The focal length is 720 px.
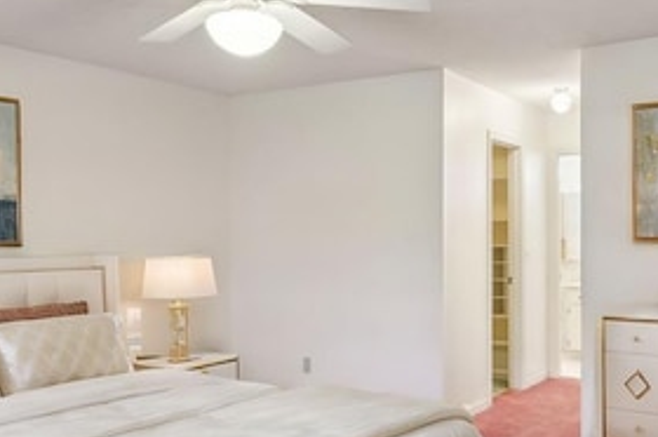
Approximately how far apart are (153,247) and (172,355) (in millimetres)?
786

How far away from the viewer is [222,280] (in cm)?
570

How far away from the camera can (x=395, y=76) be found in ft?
16.0

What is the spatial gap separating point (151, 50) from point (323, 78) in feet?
3.98

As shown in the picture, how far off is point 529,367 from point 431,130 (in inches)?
93.7

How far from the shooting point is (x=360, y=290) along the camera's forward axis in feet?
16.6

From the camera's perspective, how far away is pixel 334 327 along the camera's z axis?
5.17 meters

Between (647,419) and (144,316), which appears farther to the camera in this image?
(144,316)

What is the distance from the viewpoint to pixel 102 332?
3.84 metres

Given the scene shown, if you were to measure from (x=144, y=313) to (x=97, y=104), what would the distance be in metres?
1.42

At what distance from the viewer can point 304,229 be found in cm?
533

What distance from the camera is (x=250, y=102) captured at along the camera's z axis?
18.5ft

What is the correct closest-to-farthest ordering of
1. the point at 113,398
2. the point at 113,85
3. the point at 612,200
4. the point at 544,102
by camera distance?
the point at 113,398 → the point at 612,200 → the point at 113,85 → the point at 544,102

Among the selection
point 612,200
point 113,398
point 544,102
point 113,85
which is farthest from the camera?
point 544,102

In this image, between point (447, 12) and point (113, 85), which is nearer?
point (447, 12)

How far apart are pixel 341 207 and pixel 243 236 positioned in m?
0.95

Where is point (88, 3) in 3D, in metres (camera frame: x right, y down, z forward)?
(-1.10, -1.00, 3.50)

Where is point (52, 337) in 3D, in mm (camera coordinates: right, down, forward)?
(-1314, 577, 3632)

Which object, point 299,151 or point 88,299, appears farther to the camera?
point 299,151

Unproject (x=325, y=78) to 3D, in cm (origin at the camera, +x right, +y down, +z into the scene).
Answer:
(0, -98, 507)

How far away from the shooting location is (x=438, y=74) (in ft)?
15.4

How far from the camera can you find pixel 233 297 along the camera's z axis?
573 cm

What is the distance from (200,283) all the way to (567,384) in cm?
327
